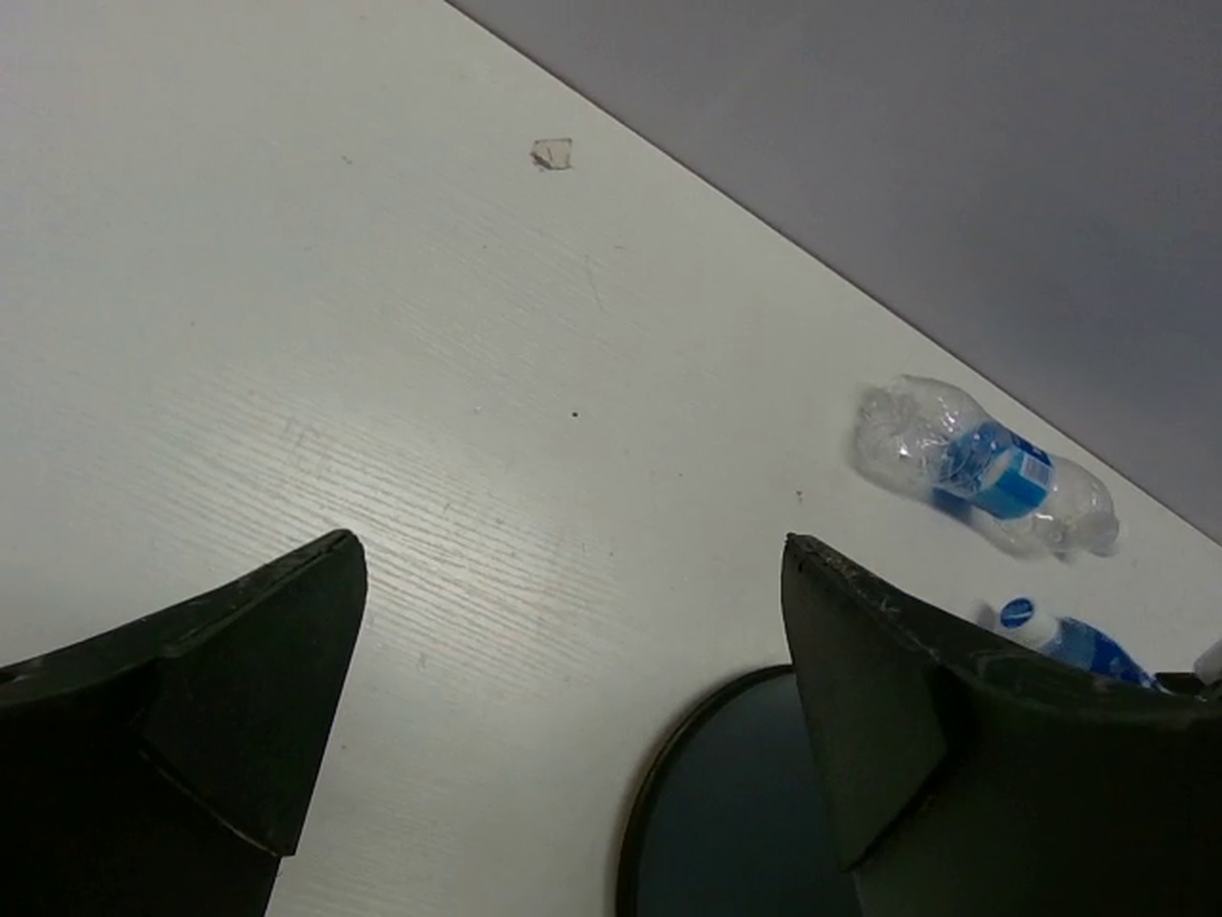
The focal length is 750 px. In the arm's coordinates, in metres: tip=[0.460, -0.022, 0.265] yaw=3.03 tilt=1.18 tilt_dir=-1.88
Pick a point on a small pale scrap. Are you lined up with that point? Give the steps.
Small pale scrap: pixel (548, 153)
Going straight down, the gripper lands at: (364, 612)
Offset right in the image ≈ 0.083 m
Offset up in the image ≈ 0.276 m
Image right, in the arm's axes = (cos(yaw), sin(yaw)) = (cos(3.03), sin(3.03)) = (-0.994, 0.111)
Image up, in the arm's axes = (-sin(yaw), cos(yaw)) = (-0.111, -0.994)
Move = offset right · image right + offset up · image up = 0.083 · (-0.994, 0.111) + 0.276 · (-0.111, -0.994) = (-0.113, -0.265) m
Goal = tip + move = (0.460, -0.022) + (-0.113, -0.265) = (0.347, -0.287) m
Distance to move = √((-0.113)² + (-0.265)²) = 0.288 m
Lined up (within 0.02 m)? 0.288 ≥ 0.02, so no
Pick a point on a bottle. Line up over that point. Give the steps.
Bottle: pixel (927, 434)
Going straight down, the gripper lands at: (364, 612)
Offset right in the image ≈ 0.368 m
Offset up in the image ≈ 0.133 m
Image right, in the arm's axes = (cos(yaw), sin(yaw)) = (cos(3.03), sin(3.03)) = (-0.994, 0.111)
Image up, in the arm's axes = (-sin(yaw), cos(yaw)) = (-0.111, -0.994)
Move = offset right · image right + offset up · image up = 0.368 · (-0.994, 0.111) + 0.133 · (-0.111, -0.994) = (-0.381, -0.091) m
Goal = tip + move = (0.460, -0.022) + (-0.381, -0.091) = (0.079, -0.113) m
Distance to move = √((-0.381)² + (-0.091)²) = 0.392 m
Already lined up (within 0.02 m)? 0.392 ≥ 0.02, so no
